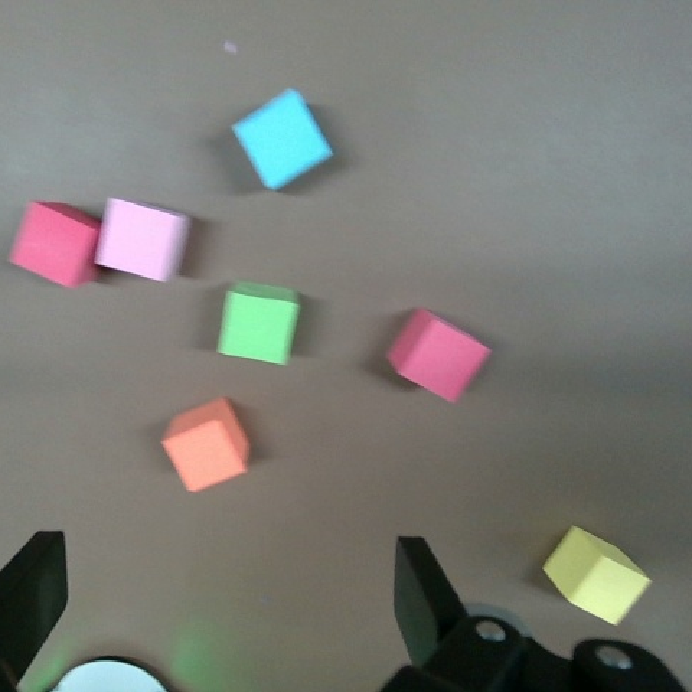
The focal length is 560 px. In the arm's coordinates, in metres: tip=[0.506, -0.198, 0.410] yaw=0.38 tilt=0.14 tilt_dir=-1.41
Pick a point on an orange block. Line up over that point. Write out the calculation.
Orange block: pixel (206, 443)
Going straight down, the gripper lands at: (268, 332)
Gap right in the image ≈ -0.061 m
Gap up in the image ≈ -0.109 m
Image right, in the arm's axes = (cos(yaw), sin(yaw)) = (cos(0.38), sin(0.38)) = (0.929, 0.371)
Image up, in the arm's axes = (-sin(yaw), cos(yaw)) = (-0.371, 0.929)
Move = gap right × image right + gap up × image up = -0.061 × (0.929, 0.371) + (-0.109) × (-0.371, 0.929) = (-0.016, -0.124) m
New position = tip + move = (0.506, -0.198) + (-0.016, -0.124) = (0.490, -0.322) m
Length of the move = √((-0.016)² + (-0.124)²) = 0.125 m
Already lined up (within 0.02 m)? 0.125 ≥ 0.02, so no
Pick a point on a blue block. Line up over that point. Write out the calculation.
Blue block: pixel (280, 136)
Going straight down, the gripper lands at: (268, 332)
Gap right in the image ≈ 0.013 m
Gap up in the image ≈ 0.168 m
Image right, in the arm's axes = (cos(yaw), sin(yaw)) = (cos(0.38), sin(0.38)) = (0.929, 0.371)
Image up, in the arm's axes = (-sin(yaw), cos(yaw)) = (-0.371, 0.929)
Move = gap right × image right + gap up × image up = 0.013 × (0.929, 0.371) + 0.168 × (-0.371, 0.929) = (-0.050, 0.161) m
New position = tip + move = (0.506, -0.198) + (-0.050, 0.161) = (0.456, -0.037) m
Length of the move = √((-0.050)² + 0.161²) = 0.169 m
Already lined up (within 0.02 m)? 0.169 ≥ 0.02, so no
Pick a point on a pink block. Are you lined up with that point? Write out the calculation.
Pink block: pixel (433, 353)
Going straight down, the gripper lands at: (268, 332)
Gap right in the image ≈ 0.152 m
Gap up in the image ≈ -0.022 m
Image right, in the arm's axes = (cos(yaw), sin(yaw)) = (cos(0.38), sin(0.38)) = (0.929, 0.371)
Image up, in the arm's axes = (-sin(yaw), cos(yaw)) = (-0.371, 0.929)
Move = gap right × image right + gap up × image up = 0.152 × (0.929, 0.371) + (-0.022) × (-0.371, 0.929) = (0.149, 0.036) m
New position = tip + move = (0.506, -0.198) + (0.149, 0.036) = (0.655, -0.162) m
Length of the move = √(0.149² + 0.036²) = 0.153 m
Lined up (within 0.02 m)? 0.153 ≥ 0.02, so no
